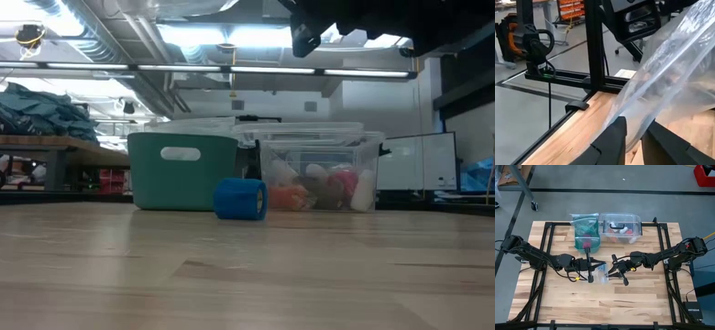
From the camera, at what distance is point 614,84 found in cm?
66.7

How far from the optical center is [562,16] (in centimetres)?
392.8

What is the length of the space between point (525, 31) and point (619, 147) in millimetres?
661

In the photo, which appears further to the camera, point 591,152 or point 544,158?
point 544,158

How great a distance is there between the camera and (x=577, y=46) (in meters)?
3.63

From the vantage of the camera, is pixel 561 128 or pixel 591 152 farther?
pixel 561 128

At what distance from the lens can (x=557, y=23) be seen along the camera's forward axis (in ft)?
12.94

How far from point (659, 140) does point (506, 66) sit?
10.486 feet

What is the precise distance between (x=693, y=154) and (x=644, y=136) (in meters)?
0.03

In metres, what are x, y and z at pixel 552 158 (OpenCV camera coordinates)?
(-0.098, 0.144, 0.403)

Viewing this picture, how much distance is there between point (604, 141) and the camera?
77 mm

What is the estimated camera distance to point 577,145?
434mm

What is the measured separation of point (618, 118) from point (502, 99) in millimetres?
2281

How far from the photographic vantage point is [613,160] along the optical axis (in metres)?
0.06

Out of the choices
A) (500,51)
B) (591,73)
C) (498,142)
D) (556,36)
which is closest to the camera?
(591,73)

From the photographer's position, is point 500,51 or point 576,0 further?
point 576,0

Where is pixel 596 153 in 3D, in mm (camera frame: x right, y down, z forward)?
(-3, 23, 68)

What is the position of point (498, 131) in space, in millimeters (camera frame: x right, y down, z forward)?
(-817, 377, 1664)

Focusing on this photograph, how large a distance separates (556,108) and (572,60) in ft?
4.05

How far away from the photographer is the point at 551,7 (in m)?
3.95

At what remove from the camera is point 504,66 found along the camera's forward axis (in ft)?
9.77

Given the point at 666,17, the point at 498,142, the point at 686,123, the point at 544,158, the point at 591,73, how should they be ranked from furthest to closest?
1. the point at 498,142
2. the point at 591,73
3. the point at 686,123
4. the point at 544,158
5. the point at 666,17

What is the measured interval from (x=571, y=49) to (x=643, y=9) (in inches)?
136.82
